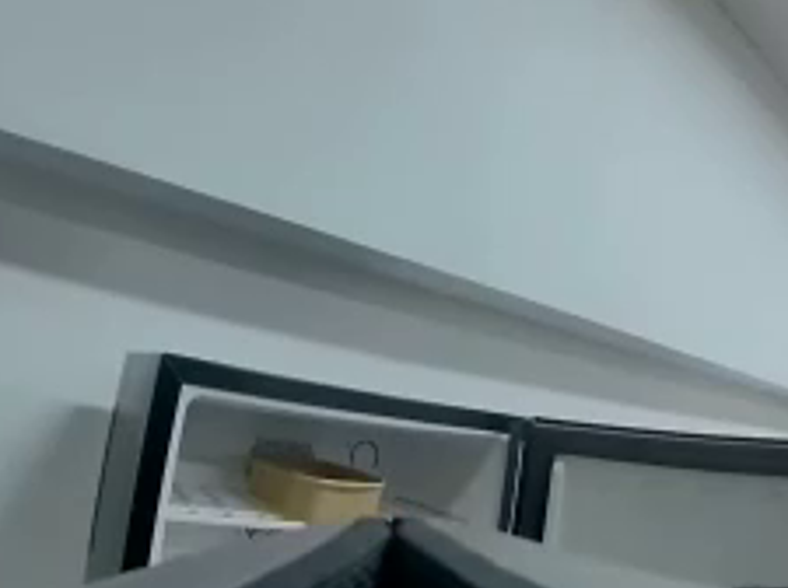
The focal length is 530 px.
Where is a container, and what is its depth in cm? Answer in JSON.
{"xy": [309, 484], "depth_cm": 50.3}
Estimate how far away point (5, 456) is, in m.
0.651
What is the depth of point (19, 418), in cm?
67.1
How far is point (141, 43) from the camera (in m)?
0.705
